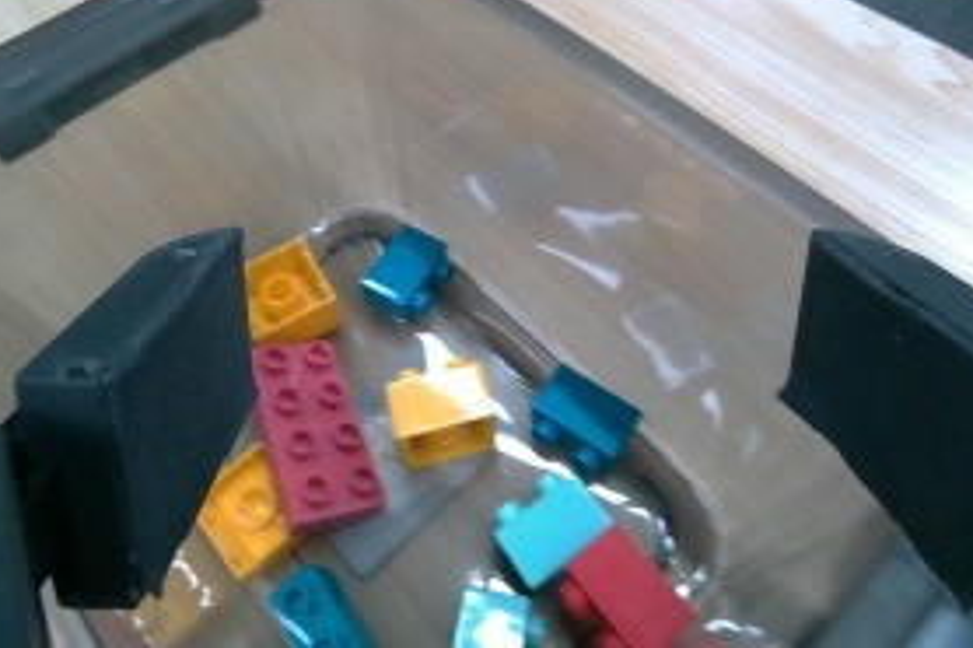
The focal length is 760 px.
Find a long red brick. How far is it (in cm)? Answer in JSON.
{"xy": [320, 429], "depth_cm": 24.6}
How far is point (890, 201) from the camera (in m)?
0.31
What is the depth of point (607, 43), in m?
0.38
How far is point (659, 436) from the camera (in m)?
0.26
